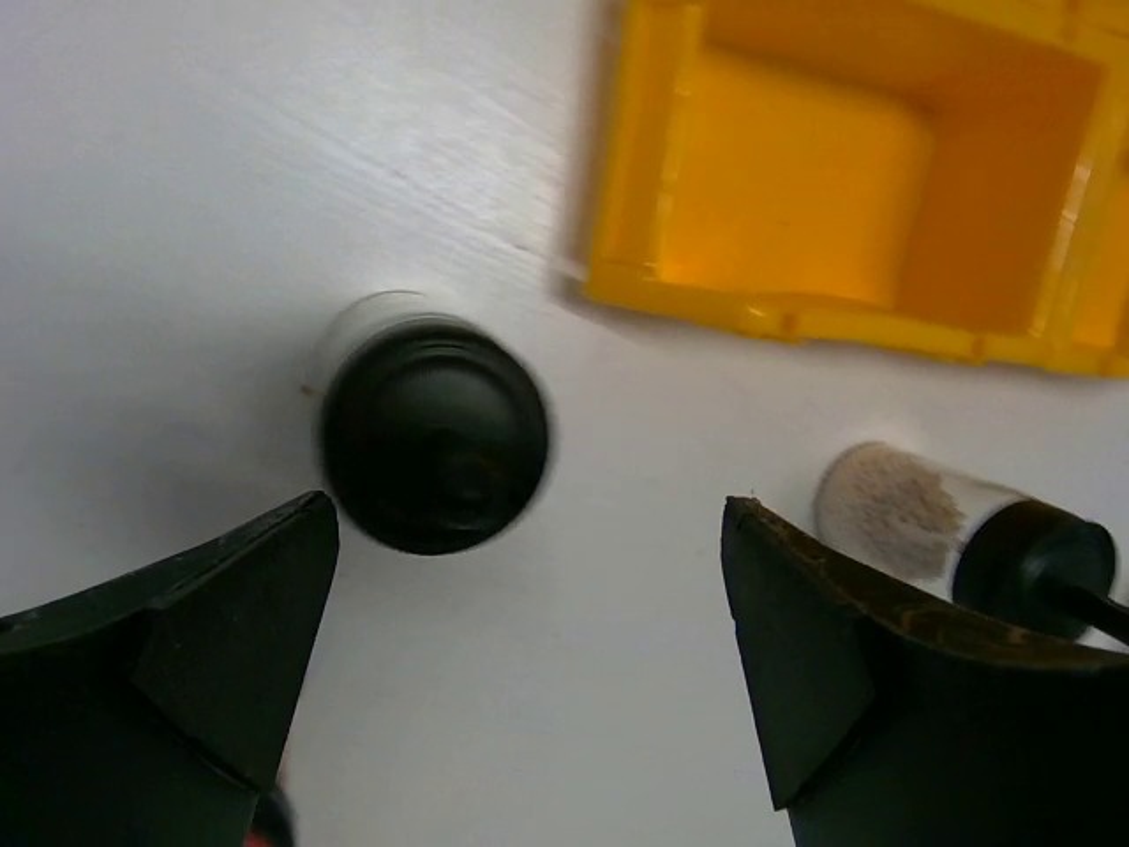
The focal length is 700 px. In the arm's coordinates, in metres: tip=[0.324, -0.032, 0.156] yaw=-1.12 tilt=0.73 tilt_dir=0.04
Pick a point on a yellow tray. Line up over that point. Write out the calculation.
Yellow tray: at (829, 318)
Where the gripper would land: (493, 471)
Gap right in the picture ≈ 0.131 m
Gap up in the picture ≈ 0.033 m
Picture right, in the arm's axes = (cos(yaw), sin(yaw)) = (cos(-1.12), sin(-1.12)) = (0.436, -0.900)
Picture up, in the arm's axes = (-sin(yaw), cos(yaw)) = (0.900, 0.436)
Move = gap right × picture right + gap up × picture up = 0.131 × (0.436, -0.900) + 0.033 × (0.900, 0.436) = (0.087, -0.104) m
New position = tip + move = (0.324, -0.032) + (0.087, -0.104) = (0.411, -0.136) m
Distance to move = √(0.087² + (-0.104)²) = 0.136 m
Lined up before the move (within 0.02 m)? 0.136 ≥ 0.02, so no
